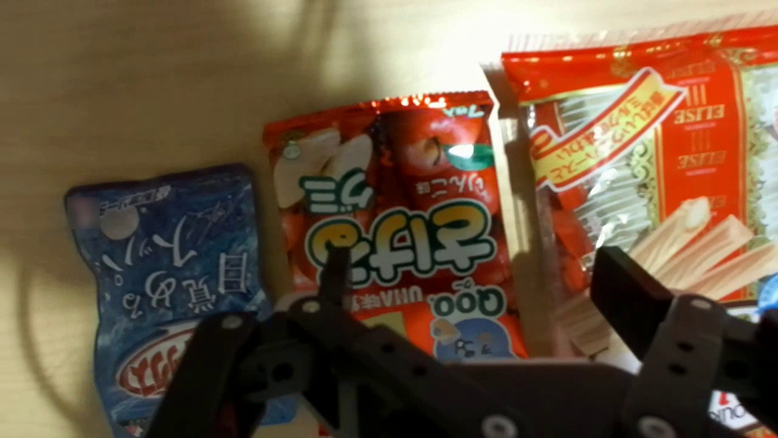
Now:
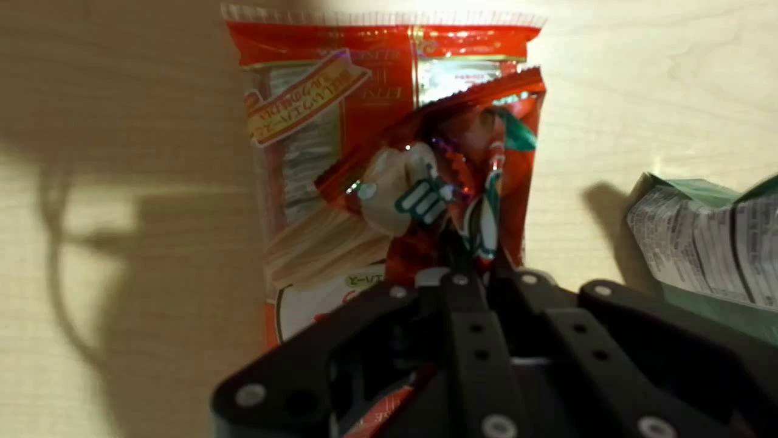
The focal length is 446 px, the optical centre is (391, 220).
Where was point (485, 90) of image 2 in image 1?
out of view
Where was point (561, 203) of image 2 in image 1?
out of view
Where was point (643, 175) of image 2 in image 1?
out of view
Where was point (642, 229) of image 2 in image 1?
out of view
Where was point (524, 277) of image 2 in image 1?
on the gripper
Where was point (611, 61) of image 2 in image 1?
out of view
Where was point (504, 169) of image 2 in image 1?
out of view
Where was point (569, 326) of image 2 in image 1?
on the gripper
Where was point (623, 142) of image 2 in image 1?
out of view
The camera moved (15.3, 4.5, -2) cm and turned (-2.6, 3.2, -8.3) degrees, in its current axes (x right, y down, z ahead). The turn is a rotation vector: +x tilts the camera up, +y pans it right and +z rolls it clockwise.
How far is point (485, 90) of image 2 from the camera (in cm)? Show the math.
Same point in image 1: out of view, so can't triangulate
Depth by eye: about 15.0 cm
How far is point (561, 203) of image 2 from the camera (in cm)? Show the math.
Same point in image 1: out of view, so can't triangulate
Depth by eye: about 25.1 cm
